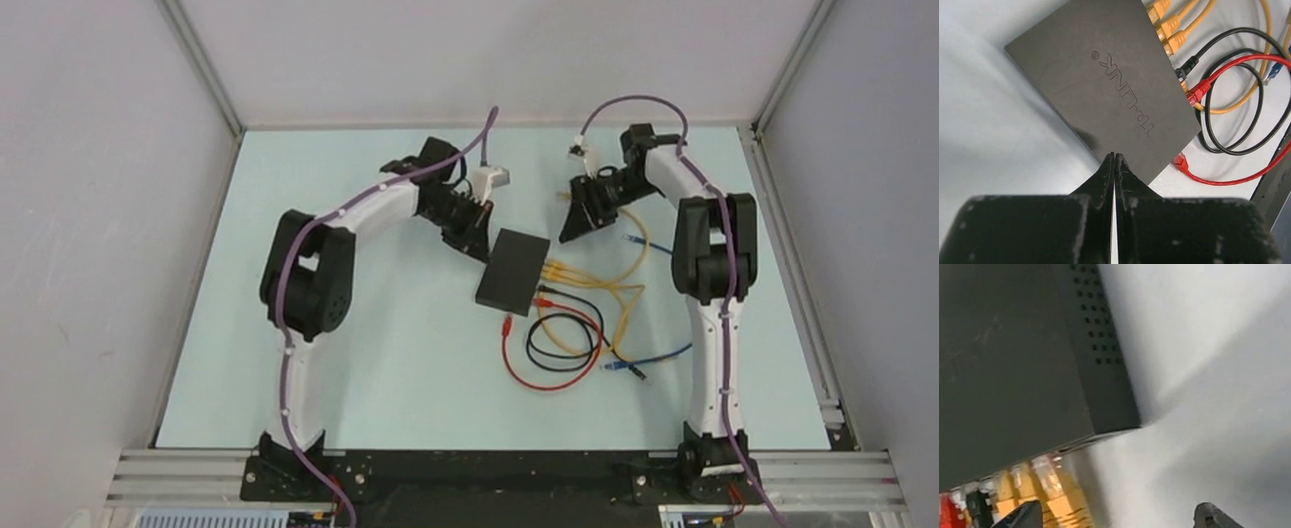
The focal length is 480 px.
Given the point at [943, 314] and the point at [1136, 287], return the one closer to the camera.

Between the point at [943, 314] and the point at [1136, 287], the one closer to the camera is the point at [1136, 287].

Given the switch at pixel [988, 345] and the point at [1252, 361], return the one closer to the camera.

Between the switch at pixel [988, 345] and the point at [1252, 361], the one closer to the camera is the point at [1252, 361].

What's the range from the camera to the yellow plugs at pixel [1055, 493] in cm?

The depth of the yellow plugs at pixel [1055, 493] is 19.4 cm.

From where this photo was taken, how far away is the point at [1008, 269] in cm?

The distance from the camera to the point at [1008, 269] is 18.7 cm.

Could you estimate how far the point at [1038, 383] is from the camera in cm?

The point at [1038, 383] is at a depth of 17.9 cm.

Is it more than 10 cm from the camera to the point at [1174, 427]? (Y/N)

Y

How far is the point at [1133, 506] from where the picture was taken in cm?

The distance from the camera to the point at [1133, 506] is 18.4 cm.

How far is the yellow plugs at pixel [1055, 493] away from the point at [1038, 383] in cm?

Measured point to point, the yellow plugs at pixel [1055, 493] and the point at [1038, 383] are 4.7 cm apart.

